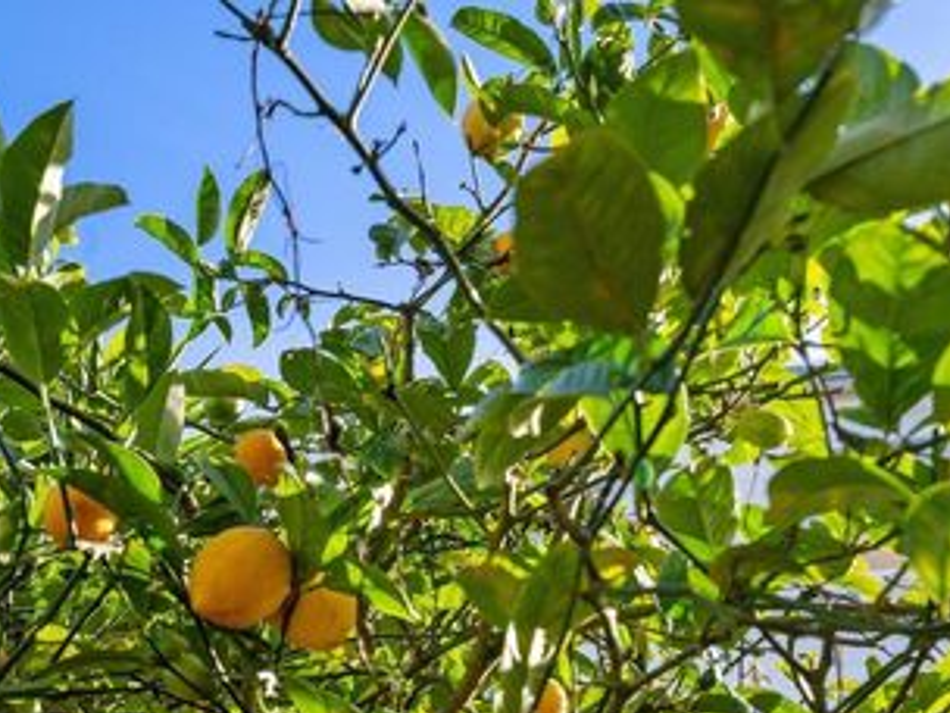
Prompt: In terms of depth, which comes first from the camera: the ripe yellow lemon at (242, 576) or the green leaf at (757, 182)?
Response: green leaf

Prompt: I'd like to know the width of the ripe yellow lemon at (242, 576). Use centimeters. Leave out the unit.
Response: 6.4

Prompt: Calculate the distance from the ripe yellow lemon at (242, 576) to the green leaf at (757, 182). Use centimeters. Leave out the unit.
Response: 45.1

